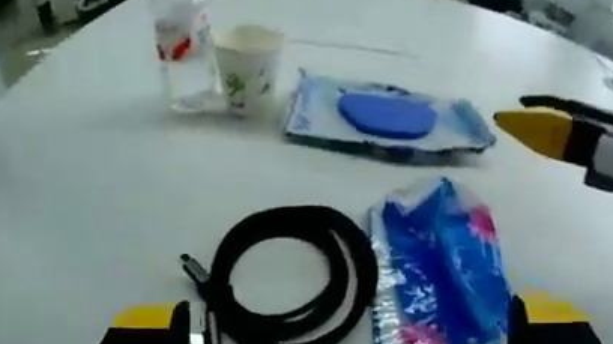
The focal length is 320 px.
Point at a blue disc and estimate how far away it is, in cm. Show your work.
Location: (386, 116)
Edge pixels: (340, 112), (435, 121)
Size in pixels = √((435 - 340)² + (121 - 112)²) = 95 px
True size ≈ 10.3 cm
Depth = focal length · true size / size in pixels = 320 · 10.3 / 95 = 34.7 cm
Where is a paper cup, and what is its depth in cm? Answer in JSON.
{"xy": [245, 51], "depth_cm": 26.0}
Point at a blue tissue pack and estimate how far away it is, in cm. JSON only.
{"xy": [439, 308], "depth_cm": 18.1}
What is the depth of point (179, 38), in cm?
25.0
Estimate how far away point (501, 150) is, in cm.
33.8
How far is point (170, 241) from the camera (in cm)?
20.5
